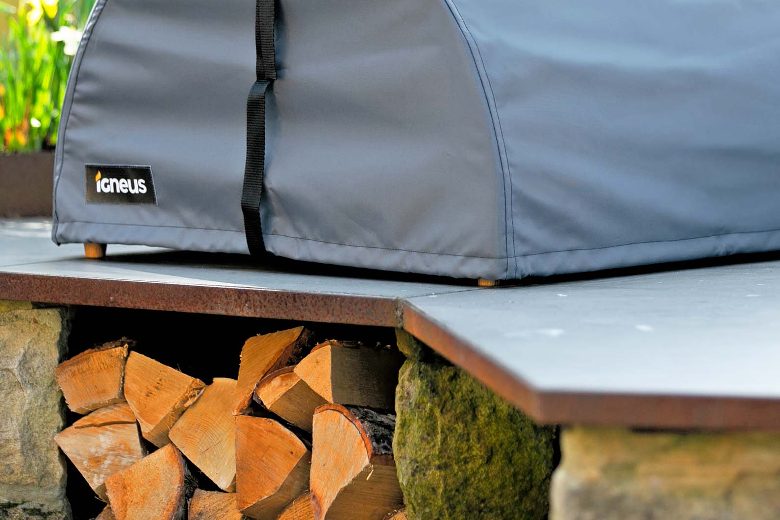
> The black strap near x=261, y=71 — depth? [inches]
82.6 inches
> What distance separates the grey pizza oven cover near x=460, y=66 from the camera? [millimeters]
1964 millimeters
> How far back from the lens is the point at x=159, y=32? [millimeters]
2196 millimeters
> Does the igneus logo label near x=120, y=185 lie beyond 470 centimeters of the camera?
no
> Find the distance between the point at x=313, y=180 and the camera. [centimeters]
206.3 centimeters
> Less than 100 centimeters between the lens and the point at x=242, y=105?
no
